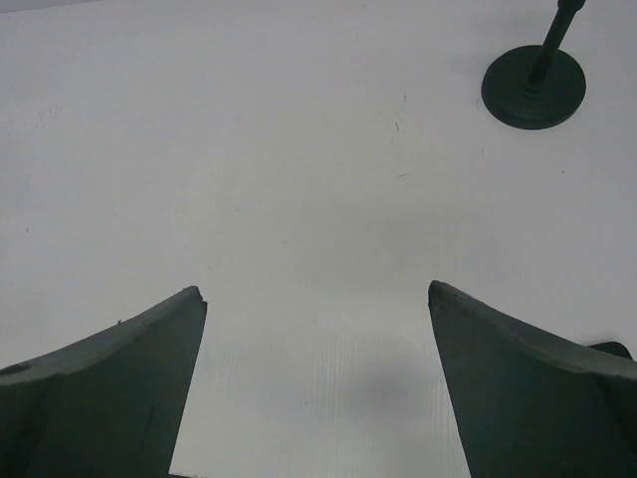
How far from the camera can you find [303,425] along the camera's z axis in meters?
0.391

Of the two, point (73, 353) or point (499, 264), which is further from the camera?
point (499, 264)

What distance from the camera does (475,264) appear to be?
408 mm

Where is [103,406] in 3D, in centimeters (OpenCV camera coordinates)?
(-4.5, 3.4, 8.0)

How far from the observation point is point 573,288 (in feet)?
1.256

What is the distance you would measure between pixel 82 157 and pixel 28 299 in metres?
0.206

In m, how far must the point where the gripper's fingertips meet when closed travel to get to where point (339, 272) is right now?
0.284

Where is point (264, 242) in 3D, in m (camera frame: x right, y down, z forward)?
(-0.066, -0.002, 0.460)

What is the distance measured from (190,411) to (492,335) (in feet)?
1.318

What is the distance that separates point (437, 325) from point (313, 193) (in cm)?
34.5

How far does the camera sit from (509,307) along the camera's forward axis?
0.389 meters

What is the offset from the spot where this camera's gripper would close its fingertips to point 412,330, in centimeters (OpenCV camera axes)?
(9.7, 7.1, 25.0)

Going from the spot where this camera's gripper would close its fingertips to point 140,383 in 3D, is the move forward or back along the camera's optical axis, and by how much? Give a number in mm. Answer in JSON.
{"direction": "back", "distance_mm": 53}

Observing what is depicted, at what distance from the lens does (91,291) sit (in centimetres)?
48.4

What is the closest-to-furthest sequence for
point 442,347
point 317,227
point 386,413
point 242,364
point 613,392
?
point 613,392 → point 442,347 → point 386,413 → point 242,364 → point 317,227

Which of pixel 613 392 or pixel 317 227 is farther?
pixel 317 227

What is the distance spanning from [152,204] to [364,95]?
0.309m

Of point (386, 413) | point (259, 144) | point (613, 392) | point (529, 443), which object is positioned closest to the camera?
point (613, 392)

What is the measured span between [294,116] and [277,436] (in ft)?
1.249

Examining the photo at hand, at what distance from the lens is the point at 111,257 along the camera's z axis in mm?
493

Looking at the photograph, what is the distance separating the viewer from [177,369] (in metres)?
0.121

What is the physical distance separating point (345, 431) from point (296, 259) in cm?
18.7

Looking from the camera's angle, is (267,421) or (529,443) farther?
(267,421)

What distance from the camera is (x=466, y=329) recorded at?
111 millimetres

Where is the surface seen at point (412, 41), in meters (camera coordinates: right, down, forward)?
(0.122, -0.268, 0.508)

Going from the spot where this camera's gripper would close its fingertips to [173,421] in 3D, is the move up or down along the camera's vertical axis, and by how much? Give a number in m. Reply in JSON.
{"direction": "down", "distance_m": 0.036}

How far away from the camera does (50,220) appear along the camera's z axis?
52.9cm
